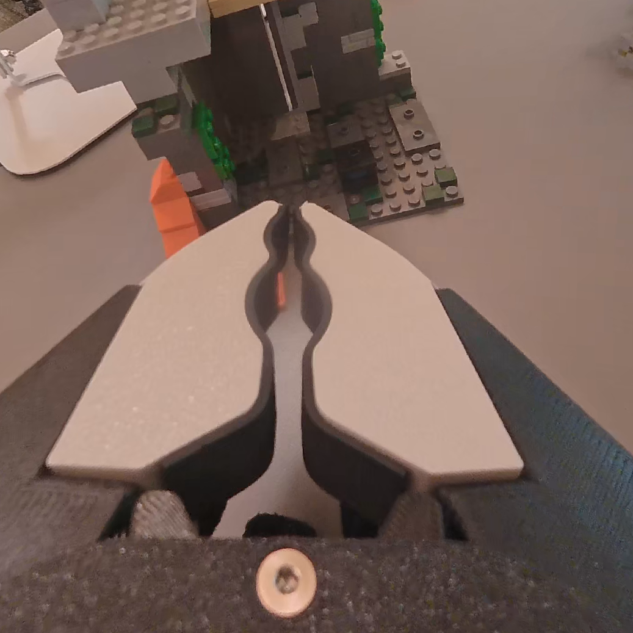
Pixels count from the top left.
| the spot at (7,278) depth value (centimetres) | 23.4 |
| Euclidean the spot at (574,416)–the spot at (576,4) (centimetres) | 28.3 |
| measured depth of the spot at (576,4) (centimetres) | 25.6 |
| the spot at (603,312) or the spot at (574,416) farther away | spot at (603,312) |
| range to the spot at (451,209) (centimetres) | 20.5 |
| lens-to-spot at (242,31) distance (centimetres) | 20.1 |
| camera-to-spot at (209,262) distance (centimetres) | 9.9 |
